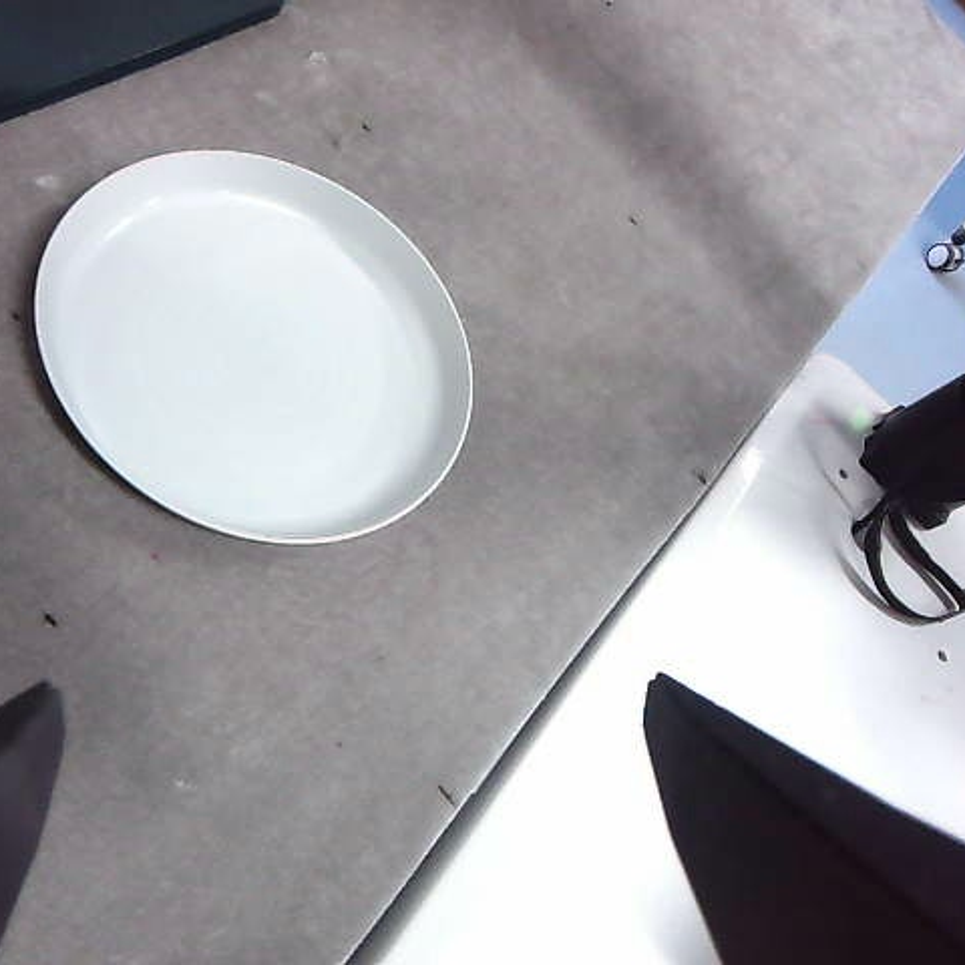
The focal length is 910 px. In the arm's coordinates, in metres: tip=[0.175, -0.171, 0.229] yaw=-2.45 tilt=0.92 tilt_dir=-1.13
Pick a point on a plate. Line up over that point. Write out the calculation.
Plate: at (252, 342)
Where the gripper would land: (155, 886)
Offset right in the image ≈ 0.015 m
Offset up in the image ≈ 0.213 m
Image right, in the arm's axes = (cos(yaw), sin(yaw)) = (cos(-2.45), sin(-2.45)) = (-0.770, -0.638)
Image up, in the arm's axes = (-sin(yaw), cos(yaw)) = (0.638, -0.770)
Move = offset right × image right + offset up × image up = 0.015 × (-0.770, -0.638) + 0.213 × (0.638, -0.770) = (0.124, -0.174) m
New position = tip + move = (0.175, -0.171) + (0.124, -0.174) = (0.299, -0.345) m
Distance to move = √(0.124² + (-0.174)²) = 0.214 m
Lined up already (within 0.02 m)? 0.214 ≥ 0.02, so no
